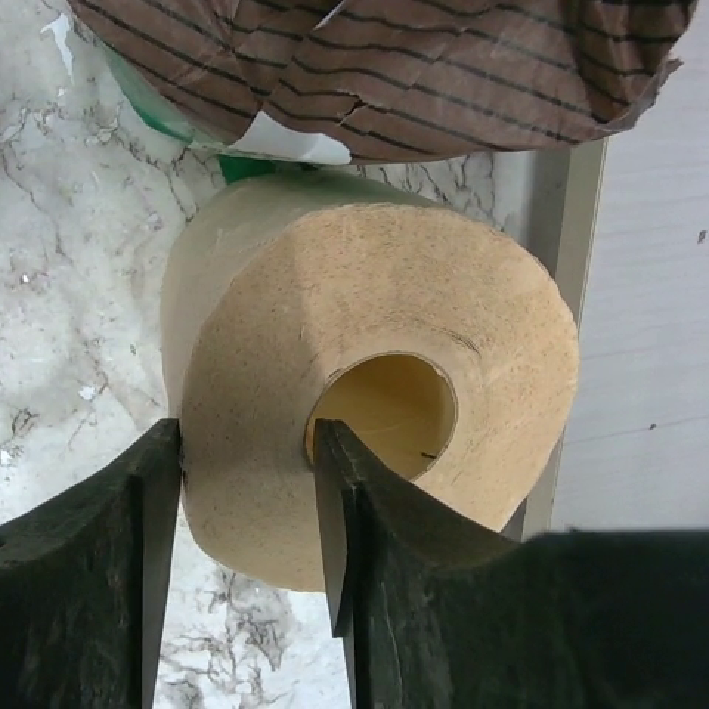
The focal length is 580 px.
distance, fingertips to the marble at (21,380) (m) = 0.127
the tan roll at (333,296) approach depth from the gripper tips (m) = 0.010
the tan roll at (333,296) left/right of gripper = right
